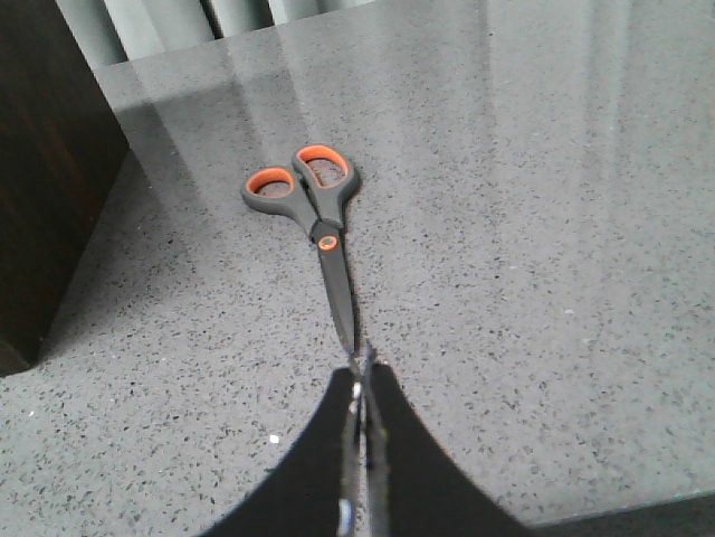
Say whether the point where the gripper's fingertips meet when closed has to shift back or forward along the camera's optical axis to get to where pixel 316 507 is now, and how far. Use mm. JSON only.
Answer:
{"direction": "back", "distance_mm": 51}

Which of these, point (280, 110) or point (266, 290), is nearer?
point (266, 290)

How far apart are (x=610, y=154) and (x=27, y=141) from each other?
35.1cm

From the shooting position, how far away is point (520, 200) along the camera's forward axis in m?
0.32

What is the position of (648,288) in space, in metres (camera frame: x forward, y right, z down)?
(0.255, 0.133, 0.014)

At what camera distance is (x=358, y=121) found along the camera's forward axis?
1.456 ft

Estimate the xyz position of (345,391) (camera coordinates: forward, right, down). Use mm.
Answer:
(99, -3, 24)

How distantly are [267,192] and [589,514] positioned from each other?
0.906 ft

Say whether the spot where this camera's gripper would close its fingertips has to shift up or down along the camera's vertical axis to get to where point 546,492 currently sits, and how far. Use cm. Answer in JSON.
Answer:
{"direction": "down", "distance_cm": 5.1}

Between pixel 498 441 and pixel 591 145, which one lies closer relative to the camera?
pixel 498 441

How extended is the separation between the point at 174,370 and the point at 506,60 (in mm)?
375

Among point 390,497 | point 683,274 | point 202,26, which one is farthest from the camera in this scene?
point 202,26

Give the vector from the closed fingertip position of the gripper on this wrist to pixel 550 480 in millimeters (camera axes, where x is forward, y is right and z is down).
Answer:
(80, 67, 48)

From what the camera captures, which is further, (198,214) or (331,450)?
(198,214)

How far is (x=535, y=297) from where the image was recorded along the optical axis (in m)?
0.26

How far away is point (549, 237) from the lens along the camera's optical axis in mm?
294

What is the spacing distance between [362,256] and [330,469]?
0.784ft

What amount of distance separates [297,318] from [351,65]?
33.7 centimetres

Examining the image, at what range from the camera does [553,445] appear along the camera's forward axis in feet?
0.68

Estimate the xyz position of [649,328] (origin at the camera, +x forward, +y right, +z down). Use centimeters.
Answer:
(23.8, 12.4, 3.1)

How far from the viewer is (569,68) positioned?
0.44m

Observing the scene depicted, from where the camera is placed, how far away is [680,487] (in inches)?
7.37

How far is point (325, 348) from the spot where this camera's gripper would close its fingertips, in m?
0.15

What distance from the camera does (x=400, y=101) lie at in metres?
0.46

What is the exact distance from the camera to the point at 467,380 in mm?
235

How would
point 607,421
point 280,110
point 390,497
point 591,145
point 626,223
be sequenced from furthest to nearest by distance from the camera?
1. point 280,110
2. point 591,145
3. point 626,223
4. point 607,421
5. point 390,497

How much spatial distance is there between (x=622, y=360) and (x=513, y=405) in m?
0.05
